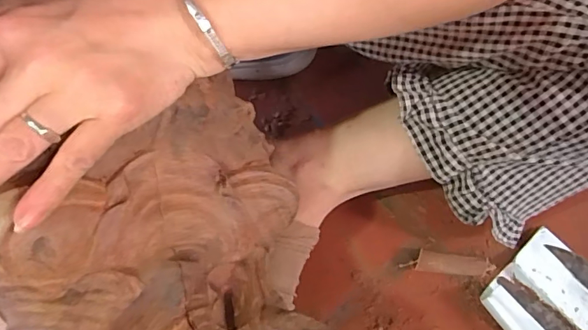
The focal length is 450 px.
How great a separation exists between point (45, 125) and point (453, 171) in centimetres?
27.1

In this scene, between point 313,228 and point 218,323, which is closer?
point 218,323

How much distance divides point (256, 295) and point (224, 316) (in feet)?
0.082

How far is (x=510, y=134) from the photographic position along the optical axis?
323 mm

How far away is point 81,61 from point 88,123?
0.029 meters

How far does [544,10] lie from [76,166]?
0.295m

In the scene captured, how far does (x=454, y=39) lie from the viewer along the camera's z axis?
1.097ft

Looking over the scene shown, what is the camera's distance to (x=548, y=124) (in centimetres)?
30.7

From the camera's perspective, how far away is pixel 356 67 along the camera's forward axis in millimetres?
512

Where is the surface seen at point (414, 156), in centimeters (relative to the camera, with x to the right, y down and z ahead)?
(9.9, -0.7, 36.1)

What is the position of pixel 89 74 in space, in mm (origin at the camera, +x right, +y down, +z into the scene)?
(-94, -42, 230)

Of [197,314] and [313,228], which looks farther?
[313,228]

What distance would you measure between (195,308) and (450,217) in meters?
0.265

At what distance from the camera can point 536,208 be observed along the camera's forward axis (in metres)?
0.370

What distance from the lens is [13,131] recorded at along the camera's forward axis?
226 mm

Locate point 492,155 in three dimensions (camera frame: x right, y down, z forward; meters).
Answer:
(0.152, -0.007, 0.330)

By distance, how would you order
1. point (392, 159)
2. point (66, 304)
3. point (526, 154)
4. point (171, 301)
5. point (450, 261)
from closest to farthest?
point (66, 304), point (171, 301), point (526, 154), point (392, 159), point (450, 261)

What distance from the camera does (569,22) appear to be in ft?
0.904

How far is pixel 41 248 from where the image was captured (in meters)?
0.239

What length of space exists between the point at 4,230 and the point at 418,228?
329 millimetres

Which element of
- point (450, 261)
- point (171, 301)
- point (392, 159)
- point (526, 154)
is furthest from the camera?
point (450, 261)

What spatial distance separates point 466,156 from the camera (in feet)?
1.125

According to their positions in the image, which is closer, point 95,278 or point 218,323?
point 95,278
